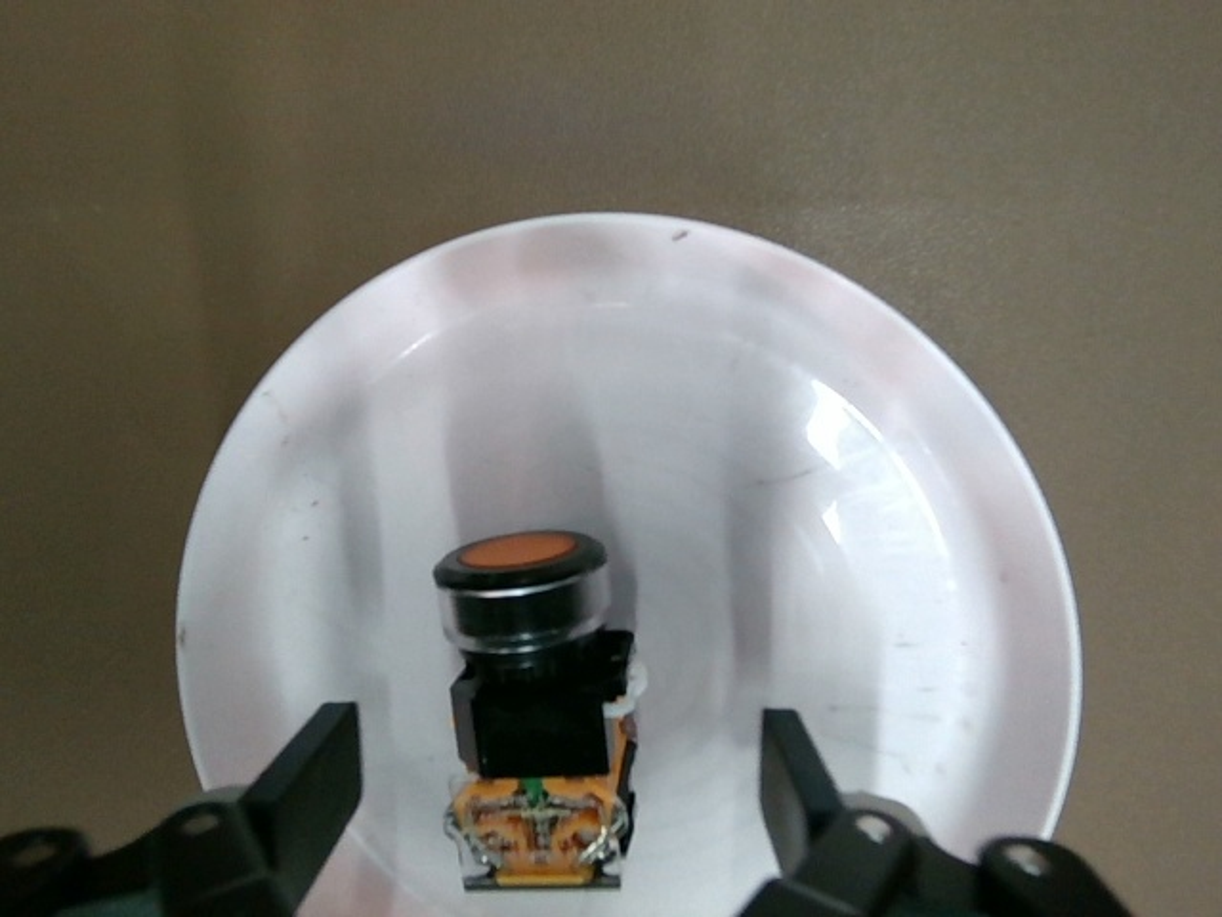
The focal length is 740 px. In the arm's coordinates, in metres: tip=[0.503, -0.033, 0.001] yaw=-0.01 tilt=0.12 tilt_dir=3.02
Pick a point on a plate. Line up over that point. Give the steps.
Plate: pixel (816, 511)
Spot straight below the gripper: (567, 731)
Gap right in the image ≈ 0.054 m
Gap up in the image ≈ 0.049 m
Image right, in the arm's axes = (cos(yaw), sin(yaw)) = (cos(-0.01), sin(-0.01)) = (1.000, -0.010)
Image up, in the arm's axes = (-sin(yaw), cos(yaw)) = (0.010, 1.000)
Move = gap right × image right + gap up × image up = 0.054 × (1.000, -0.010) + 0.049 × (0.010, 1.000) = (0.054, 0.048) m
New position = tip + move = (0.503, -0.033) + (0.054, 0.048) = (0.557, 0.015) m
Distance to move = √(0.054² + 0.048²) = 0.072 m
Lined up before moving (within 0.02 m)? 0.072 ≥ 0.02, so no
